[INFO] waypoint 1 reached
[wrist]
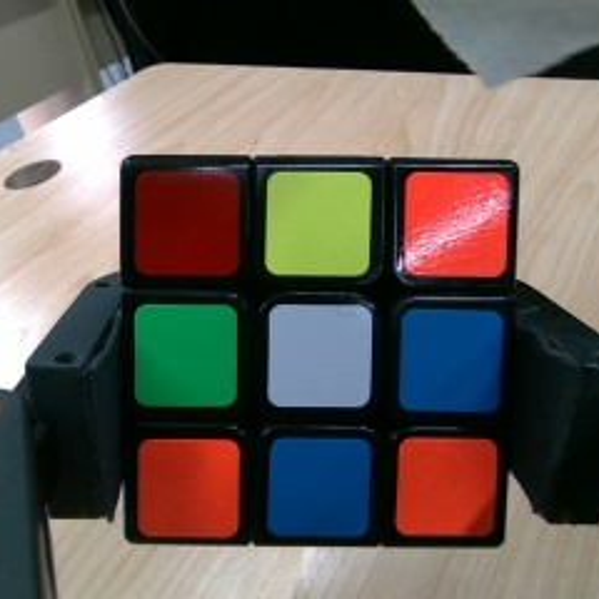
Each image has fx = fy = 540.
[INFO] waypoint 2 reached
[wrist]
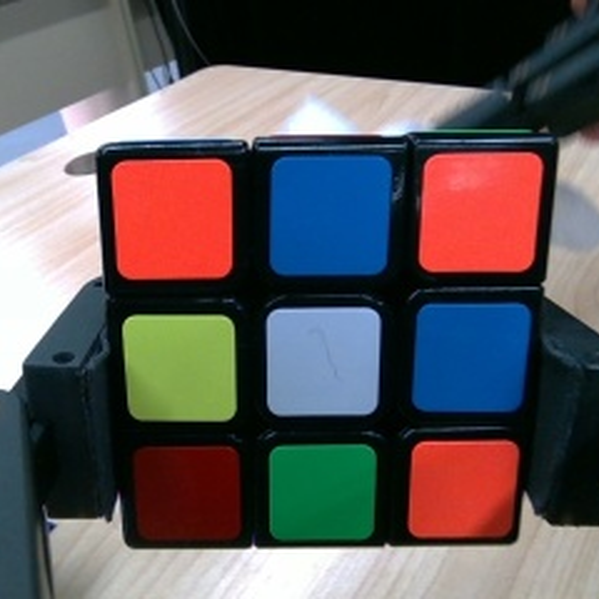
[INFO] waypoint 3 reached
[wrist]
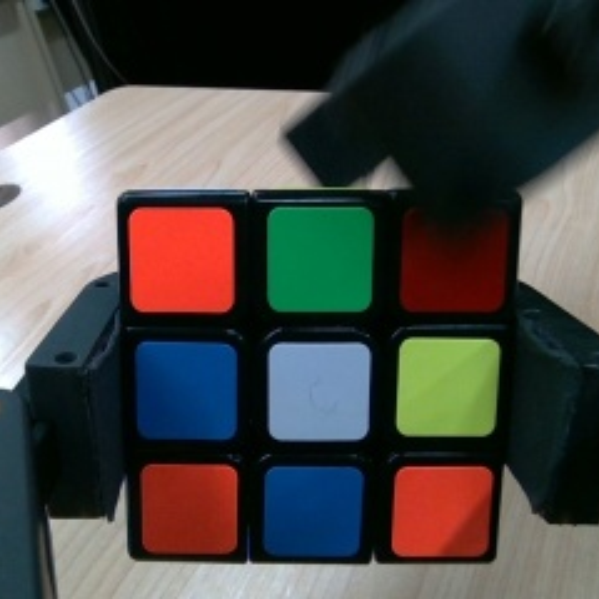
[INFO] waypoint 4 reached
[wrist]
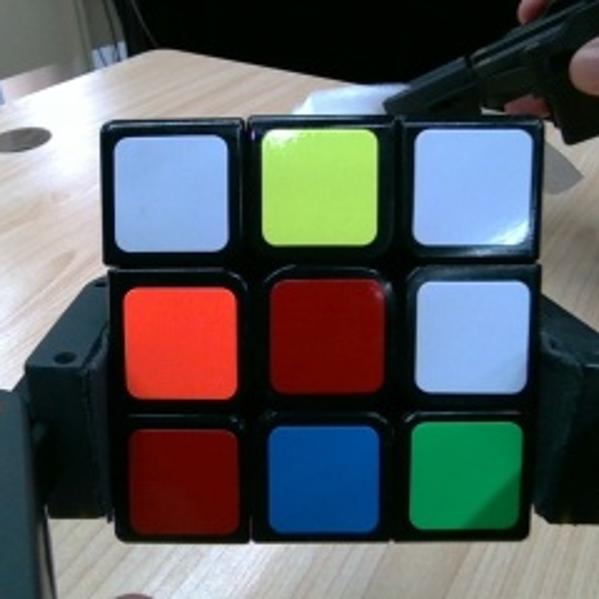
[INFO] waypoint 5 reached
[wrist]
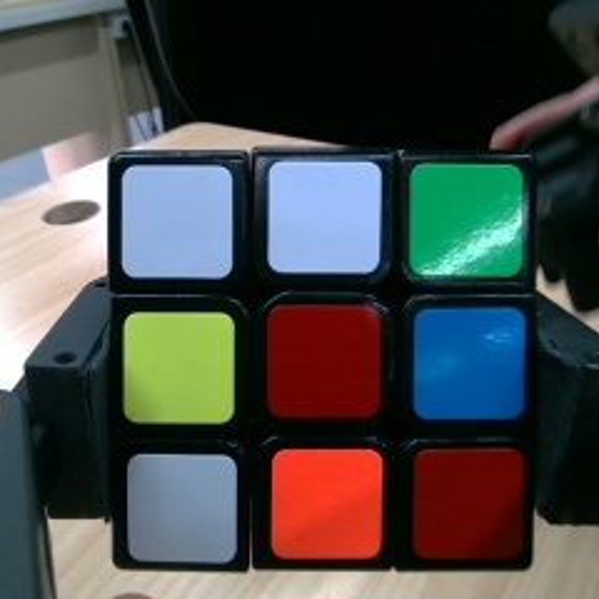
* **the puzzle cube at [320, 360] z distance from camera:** 8 cm
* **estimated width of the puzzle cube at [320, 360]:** 6 cm
